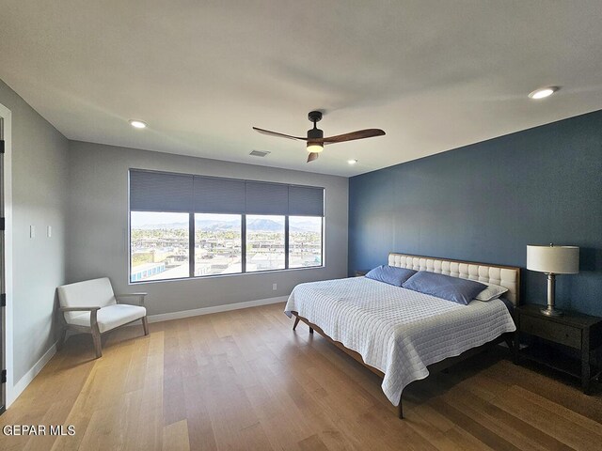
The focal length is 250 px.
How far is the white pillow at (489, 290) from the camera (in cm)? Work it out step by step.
Edge pixels: (475, 298), (508, 289)
True size ≈ 39.3 cm
Apparent size = sqrt((508 - 475)^2 + (298 - 289)^2) = 34 px
Distance = focal length * true size / apparent size = 250 * 39.3 / 34 = 289.0 cm
